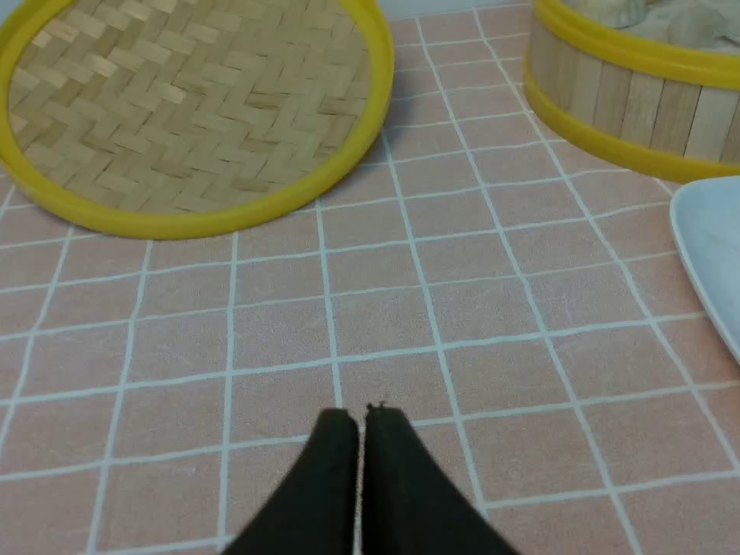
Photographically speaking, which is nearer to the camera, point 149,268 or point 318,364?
point 318,364

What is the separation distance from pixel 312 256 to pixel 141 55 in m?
0.220

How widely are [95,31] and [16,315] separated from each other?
23.2cm

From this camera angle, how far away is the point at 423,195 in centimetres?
40.0

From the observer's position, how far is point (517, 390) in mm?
293

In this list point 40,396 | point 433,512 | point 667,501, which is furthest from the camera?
point 40,396

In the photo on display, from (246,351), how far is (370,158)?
0.167 m

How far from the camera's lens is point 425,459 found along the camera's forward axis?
0.314ft

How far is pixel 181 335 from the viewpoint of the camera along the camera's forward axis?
32.7 centimetres

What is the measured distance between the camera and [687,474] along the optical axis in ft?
0.855

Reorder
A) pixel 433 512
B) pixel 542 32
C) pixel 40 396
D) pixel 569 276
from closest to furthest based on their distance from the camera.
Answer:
1. pixel 433 512
2. pixel 40 396
3. pixel 569 276
4. pixel 542 32

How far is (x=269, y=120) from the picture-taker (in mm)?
444

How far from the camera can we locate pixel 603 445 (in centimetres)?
27.2

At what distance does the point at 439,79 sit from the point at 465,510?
1.495 ft

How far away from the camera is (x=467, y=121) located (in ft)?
1.504

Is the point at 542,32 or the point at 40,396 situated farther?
the point at 542,32

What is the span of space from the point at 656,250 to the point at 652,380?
0.282 feet

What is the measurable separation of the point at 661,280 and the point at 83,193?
1.030 feet

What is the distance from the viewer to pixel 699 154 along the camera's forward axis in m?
0.379

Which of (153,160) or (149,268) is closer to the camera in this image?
(149,268)

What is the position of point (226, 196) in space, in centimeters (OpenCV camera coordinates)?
(-8.3, -4.7, 40.0)

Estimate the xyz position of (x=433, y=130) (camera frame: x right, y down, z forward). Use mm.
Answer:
(41, -95, 453)

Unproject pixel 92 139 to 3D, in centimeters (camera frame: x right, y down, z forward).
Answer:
(-17.2, -8.5, 42.8)
